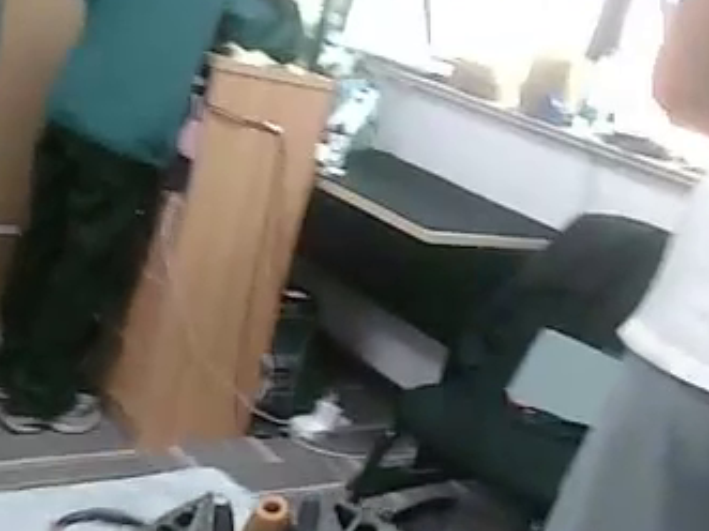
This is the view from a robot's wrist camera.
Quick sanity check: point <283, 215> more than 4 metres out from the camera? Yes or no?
no

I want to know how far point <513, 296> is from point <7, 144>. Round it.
about 1.3 metres

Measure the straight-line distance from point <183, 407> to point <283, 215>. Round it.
about 0.5 metres

